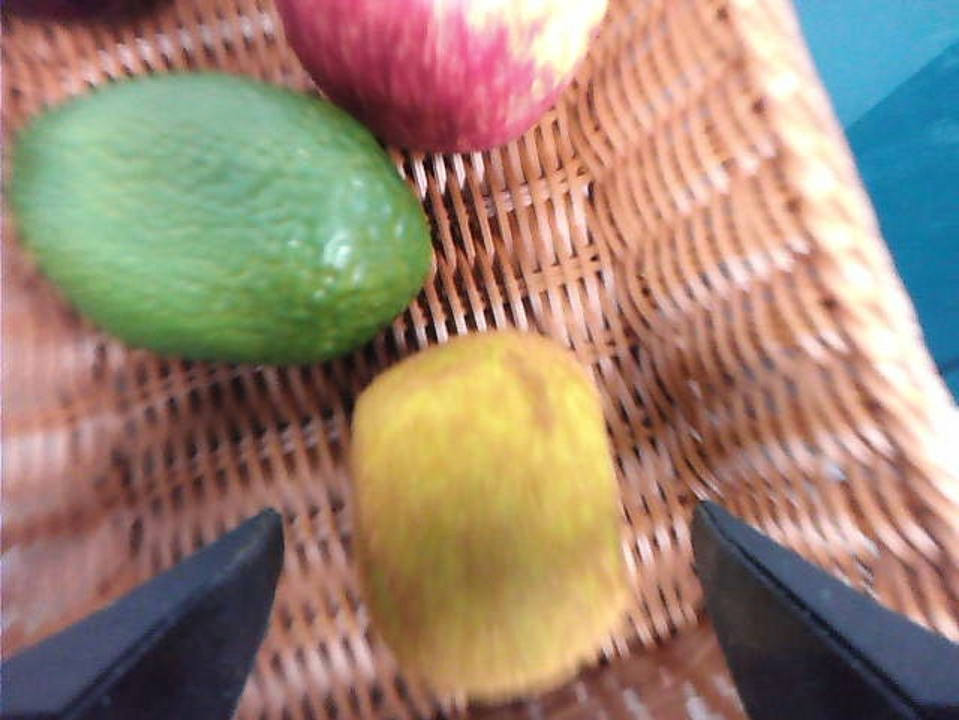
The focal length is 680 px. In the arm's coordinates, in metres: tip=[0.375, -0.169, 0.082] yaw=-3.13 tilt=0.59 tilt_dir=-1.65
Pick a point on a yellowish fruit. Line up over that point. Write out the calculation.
Yellowish fruit: pixel (487, 518)
Spot straight below the gripper: (496, 524)
Error right in the image ≈ -0.002 m
Error up in the image ≈ 0.001 m
Image right, in the arm's axes = (cos(yaw), sin(yaw)) = (cos(-3.13), sin(-3.13)) = (-1.000, -0.012)
Image up, in the arm's axes = (-sin(yaw), cos(yaw)) = (0.012, -1.000)
Move = error right × image right + error up × image up = -0.002 × (-1.000, -0.012) + 0.001 × (0.012, -1.000) = (0.002, -0.001) m
New position = tip + move = (0.375, -0.169) + (0.002, -0.001) = (0.377, -0.170) m
Distance to move = √(0.002² + (-0.001)²) = 0.002 m
Lined up before the move (within 0.02 m)? 0.002 < 0.02, so yes
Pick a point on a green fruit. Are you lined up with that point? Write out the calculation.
Green fruit: pixel (218, 218)
Spot straight below the gripper: (496, 524)
Error right in the image ≈ -0.050 m
Error up in the image ≈ 0.054 m
Image right, in the arm's axes = (cos(yaw), sin(yaw)) = (cos(-3.13), sin(-3.13)) = (-1.000, -0.012)
Image up, in the arm's axes = (-sin(yaw), cos(yaw)) = (0.012, -1.000)
Move = error right × image right + error up × image up = -0.050 × (-1.000, -0.012) + 0.054 × (0.012, -1.000) = (0.051, -0.053) m
New position = tip + move = (0.375, -0.169) + (0.051, -0.053) = (0.426, -0.222) m
Distance to move = √(0.051² + (-0.053)²) = 0.074 m
Lined up (within 0.02 m)? 0.074 ≥ 0.02, so no
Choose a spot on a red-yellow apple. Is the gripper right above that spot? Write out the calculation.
Red-yellow apple: pixel (436, 62)
Spot straight below the gripper: (496, 524)
Error right in the image ≈ -0.011 m
Error up in the image ≈ 0.084 m
Image right, in the arm's axes = (cos(yaw), sin(yaw)) = (cos(-3.13), sin(-3.13)) = (-1.000, -0.012)
Image up, in the arm's axes = (-sin(yaw), cos(yaw)) = (0.012, -1.000)
Move = error right × image right + error up × image up = -0.011 × (-1.000, -0.012) + 0.084 × (0.012, -1.000) = (0.012, -0.084) m
New position = tip + move = (0.375, -0.169) + (0.012, -0.084) = (0.387, -0.253) m
Distance to move = √(0.012² + (-0.084)²) = 0.085 m
Lined up (within 0.02 m)? 0.085 ≥ 0.02, so no
